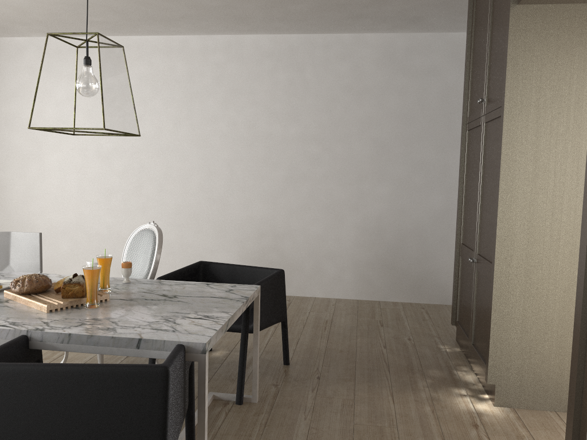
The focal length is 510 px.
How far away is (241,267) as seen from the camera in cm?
294

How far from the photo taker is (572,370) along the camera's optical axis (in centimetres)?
154

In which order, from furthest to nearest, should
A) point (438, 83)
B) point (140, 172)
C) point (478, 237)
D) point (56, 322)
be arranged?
point (140, 172)
point (438, 83)
point (478, 237)
point (56, 322)

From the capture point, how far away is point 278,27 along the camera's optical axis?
4.35m

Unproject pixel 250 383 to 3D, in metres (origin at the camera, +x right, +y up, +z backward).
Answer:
(-0.23, -0.88, -2.72)

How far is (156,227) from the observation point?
2.91 meters

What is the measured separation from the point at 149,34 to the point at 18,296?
3326mm

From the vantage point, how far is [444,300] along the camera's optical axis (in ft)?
14.9

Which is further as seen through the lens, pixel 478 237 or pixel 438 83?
pixel 438 83

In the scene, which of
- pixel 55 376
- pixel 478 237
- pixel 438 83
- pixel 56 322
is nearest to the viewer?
pixel 55 376

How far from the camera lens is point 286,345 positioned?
2.97 m

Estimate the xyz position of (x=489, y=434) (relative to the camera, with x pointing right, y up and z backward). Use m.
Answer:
(0.86, -0.95, -2.24)

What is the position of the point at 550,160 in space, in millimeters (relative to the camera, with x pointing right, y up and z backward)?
(1210, 282, -2392)

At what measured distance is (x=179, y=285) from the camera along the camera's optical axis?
242 cm

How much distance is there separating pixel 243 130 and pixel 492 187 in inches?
101

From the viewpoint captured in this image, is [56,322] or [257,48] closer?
[56,322]

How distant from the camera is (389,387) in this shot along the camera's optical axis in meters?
2.72

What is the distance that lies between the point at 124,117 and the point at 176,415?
117cm

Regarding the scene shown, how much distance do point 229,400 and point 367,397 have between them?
70 centimetres

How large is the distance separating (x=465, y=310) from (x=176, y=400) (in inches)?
89.6

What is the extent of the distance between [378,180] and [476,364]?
2018 mm

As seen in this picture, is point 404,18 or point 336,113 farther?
point 336,113

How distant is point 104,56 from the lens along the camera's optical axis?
192cm
